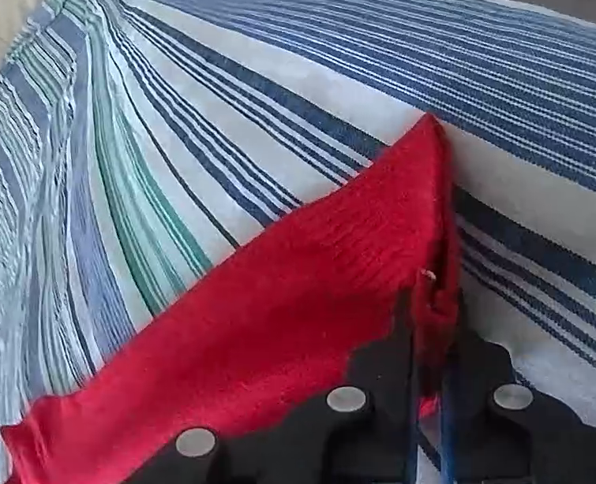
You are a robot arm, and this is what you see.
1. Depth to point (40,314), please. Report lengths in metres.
Estimated at 0.458 metres.
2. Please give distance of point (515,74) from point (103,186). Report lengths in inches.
I'd say 11.7 inches.
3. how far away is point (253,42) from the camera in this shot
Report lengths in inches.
It's roughly 8.6 inches from the lens.
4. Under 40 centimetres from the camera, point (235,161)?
yes
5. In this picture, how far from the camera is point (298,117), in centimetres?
Roughly 17.1 centimetres from the viewpoint.
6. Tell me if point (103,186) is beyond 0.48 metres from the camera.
no
